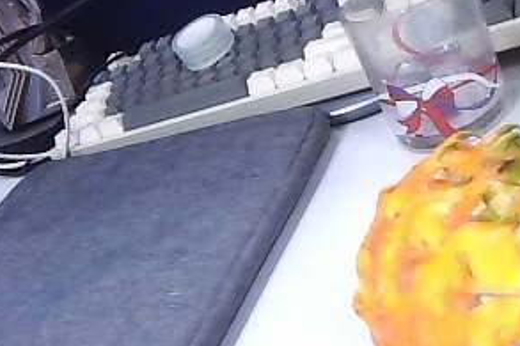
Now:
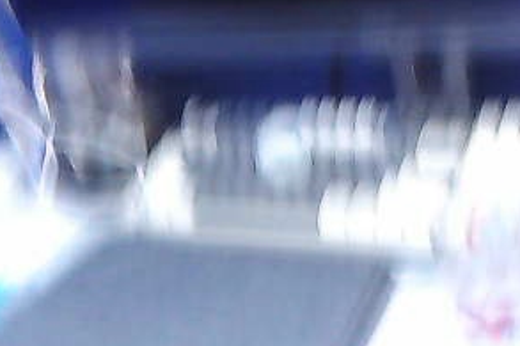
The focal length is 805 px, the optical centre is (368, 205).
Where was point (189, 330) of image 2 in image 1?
[119, 209]
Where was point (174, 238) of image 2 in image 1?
[104, 147]
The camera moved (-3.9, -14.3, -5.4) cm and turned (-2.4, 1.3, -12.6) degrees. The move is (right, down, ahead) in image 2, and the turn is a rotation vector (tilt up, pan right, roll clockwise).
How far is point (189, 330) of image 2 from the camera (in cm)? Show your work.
Same point in image 1: (119, 209)
Lens distortion: small
With the camera's turn undone = (119, 209) rotated by (2.4, -1.3, 12.6) degrees = (107, 118)
Shift in y = 118 - 330 = -212 px
Pixels from centre = 118 - 205 = -87 px
Depth = (focal length · move down - pixels from centre · move ahead) / shift = (805 · (-14.3) - (-87) · (-5.4)) / (-212) = (-11511.5 - 469.8) / (-212) = -11981.3 / (-212) = 56.5 cm
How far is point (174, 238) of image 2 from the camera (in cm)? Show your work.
Same point in image 1: (104, 147)
Lens distortion: small
With the camera's turn undone = (104, 147) rotated by (2.4, -1.3, 12.6) degrees = (105, 54)
Shift in y = 54 - 238 = -184 px
Pixels from centre = 54 - 205 = -151 px
Depth = (focal length · move down - pixels from centre · move ahead) / shift = (805 · (-14.3) - (-151) · (-5.4)) / (-184) = (-11511.5 - 815.4) / (-184) = -12326.9 / (-184) = 67.0 cm
